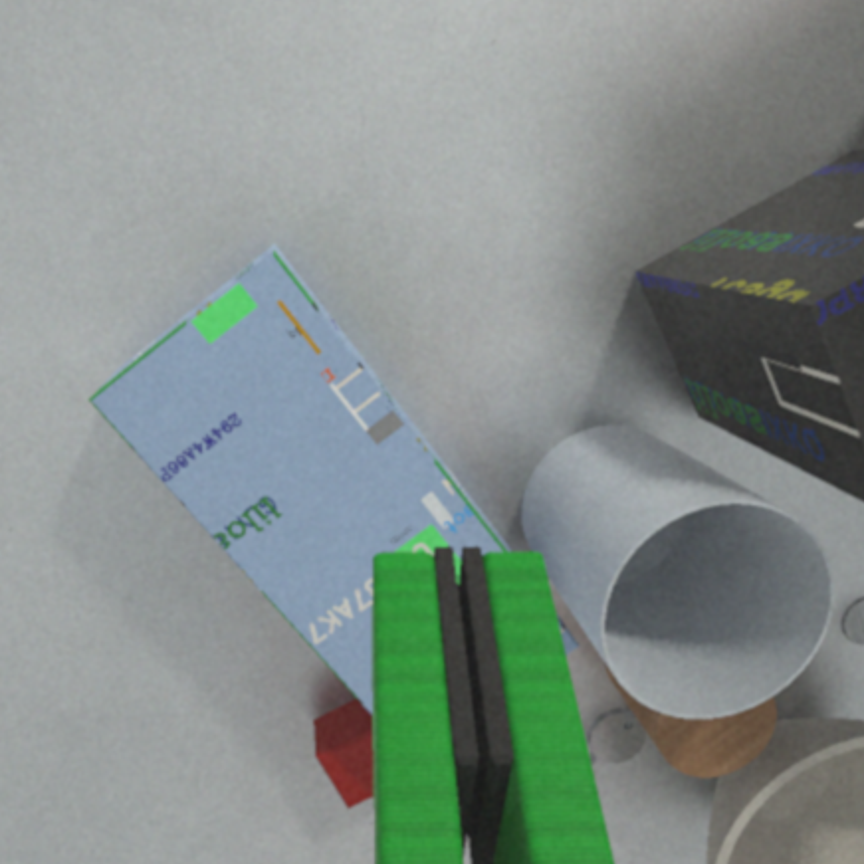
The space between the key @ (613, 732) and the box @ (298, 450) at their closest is 7 centimetres.
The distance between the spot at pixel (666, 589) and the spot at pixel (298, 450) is 16 centimetres.
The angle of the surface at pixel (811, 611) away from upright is 0 deg.
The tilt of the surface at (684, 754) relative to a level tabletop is 0 deg.
